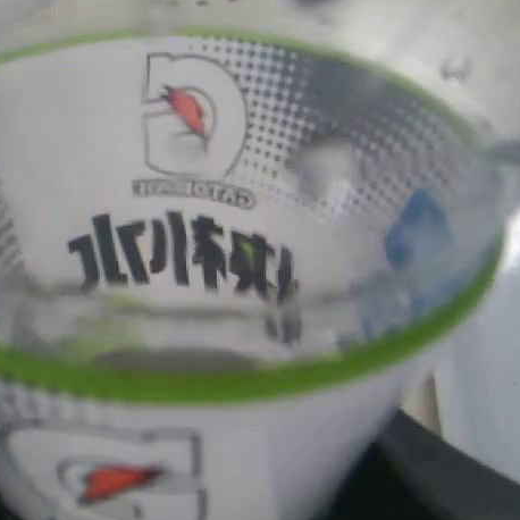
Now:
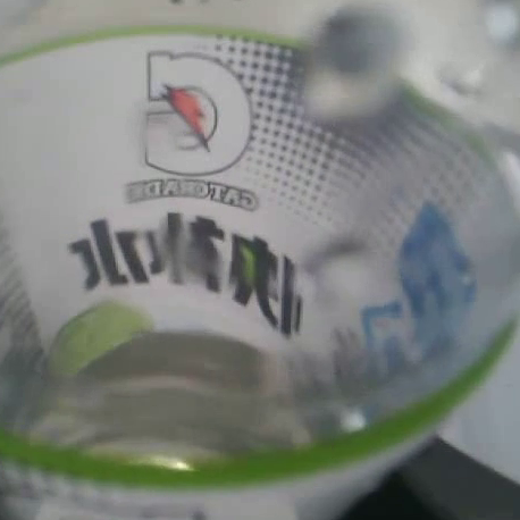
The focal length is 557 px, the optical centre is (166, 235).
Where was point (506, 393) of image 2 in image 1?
[510, 392]
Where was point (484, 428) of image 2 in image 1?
[488, 428]
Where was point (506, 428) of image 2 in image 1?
[511, 427]
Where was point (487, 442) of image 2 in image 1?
[491, 441]
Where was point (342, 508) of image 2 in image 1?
on the gripper
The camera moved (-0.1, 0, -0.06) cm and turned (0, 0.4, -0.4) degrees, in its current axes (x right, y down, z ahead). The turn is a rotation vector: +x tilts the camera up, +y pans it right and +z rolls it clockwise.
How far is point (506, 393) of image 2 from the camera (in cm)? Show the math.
Match in image 1: (510, 392)
Lens distortion: small
Without the rotation = (510, 392) rotated by (0, -0.4, 0.4) degrees = (504, 394)
Shift in x = 504 - 506 = -2 px, too small to triangulate
Depth by eye ≈ 18.3 cm
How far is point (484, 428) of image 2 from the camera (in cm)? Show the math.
Match in image 1: (488, 428)
Lens distortion: small
Without the rotation = (488, 428) rotated by (0, -0.4, 0.4) degrees = (481, 429)
Shift in x = 481 - 484 = -3 px, too small to triangulate
Depth by eye ≈ 17.5 cm
